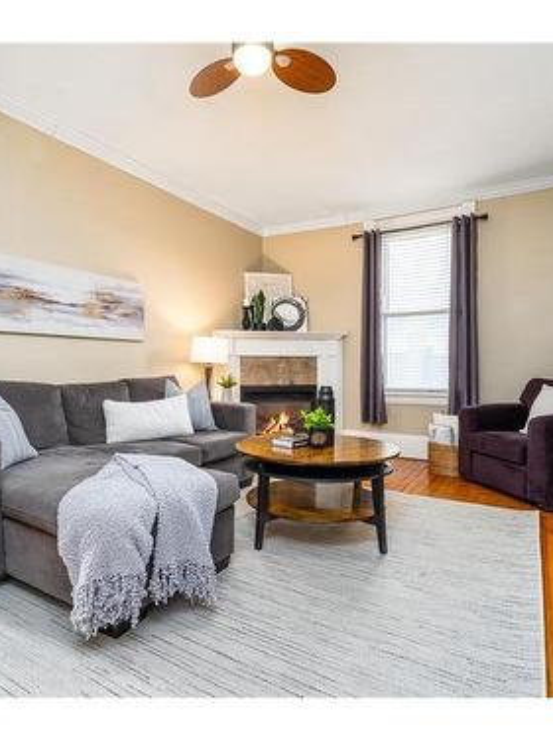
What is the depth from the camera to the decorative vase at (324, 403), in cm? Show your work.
Edges: (327, 385), (327, 414)
Real span across the line of sight ≈ 25.8 cm
Span in the image = 414 - 385 = 29 px
Focal length ≈ 460 px
Distance from the camera = focal length × real span / span in the image = 460 × 25.8 / 29 = 409.2 cm
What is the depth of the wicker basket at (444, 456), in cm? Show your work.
Edges: (443, 443), (443, 476)
Real span across the line of sight ≈ 28.3 cm
Span in the image = 476 - 443 = 33 px
Distance from the camera = focal length × real span / span in the image = 460 × 28.3 / 33 = 394.5 cm
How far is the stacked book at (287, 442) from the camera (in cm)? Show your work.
Edges: (270, 441), (308, 441)
Real span across the line of sight ≈ 21.6 cm
Span in the image = 308 - 270 = 38 px
Distance from the camera = focal length × real span / span in the image = 460 × 21.6 / 38 = 261.5 cm
